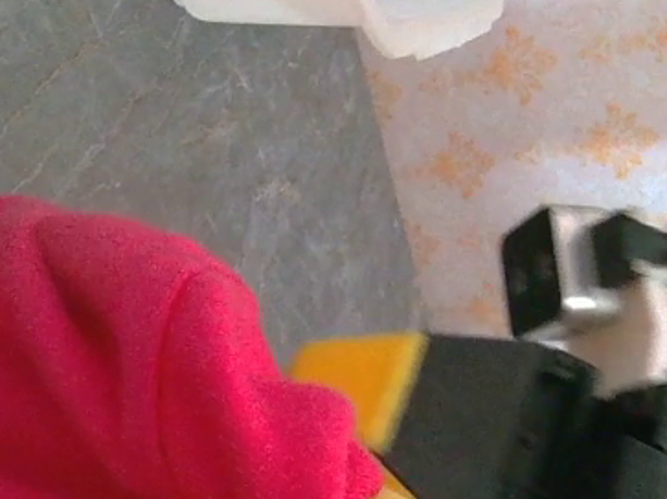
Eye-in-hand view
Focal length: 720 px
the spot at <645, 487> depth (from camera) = 17.8 centimetres.
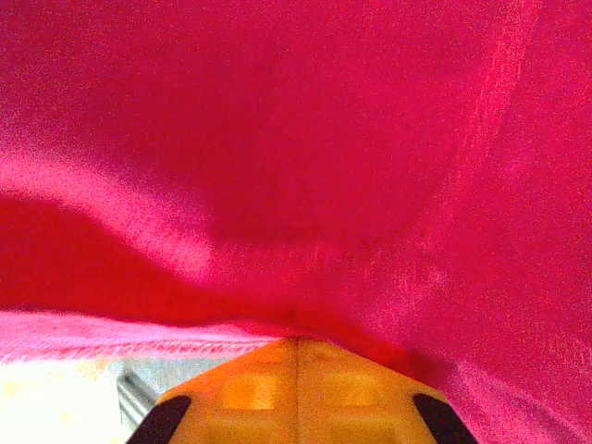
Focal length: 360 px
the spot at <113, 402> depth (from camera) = 62.5 centimetres.
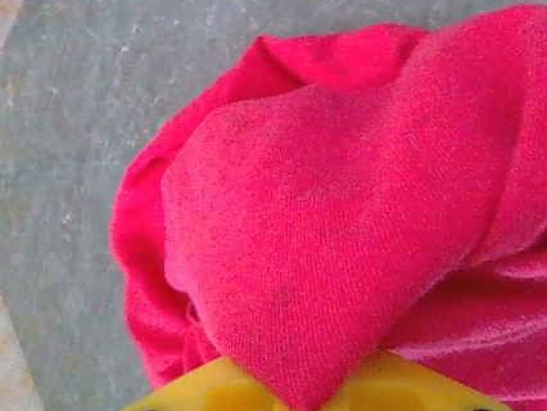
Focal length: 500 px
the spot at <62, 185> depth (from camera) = 55.8 centimetres.
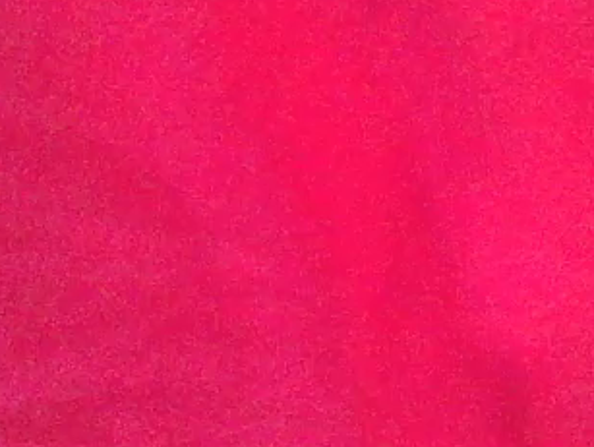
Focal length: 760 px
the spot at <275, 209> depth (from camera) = 17.0 centimetres.
